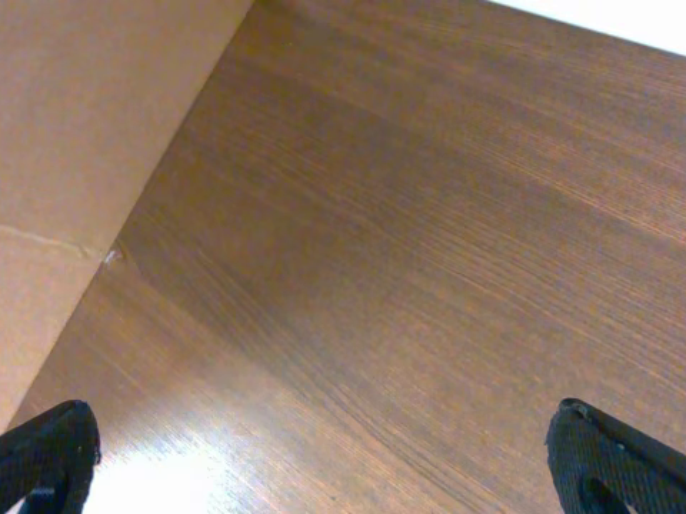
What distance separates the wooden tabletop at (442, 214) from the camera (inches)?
That's 16.9 in.
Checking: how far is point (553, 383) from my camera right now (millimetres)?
About 377 mm.
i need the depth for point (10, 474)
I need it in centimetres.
About 7.2 cm.
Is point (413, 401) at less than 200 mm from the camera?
no
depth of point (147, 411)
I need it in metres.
That's 0.479 m.
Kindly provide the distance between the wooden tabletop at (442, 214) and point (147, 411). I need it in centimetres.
Just about 36.2 cm.
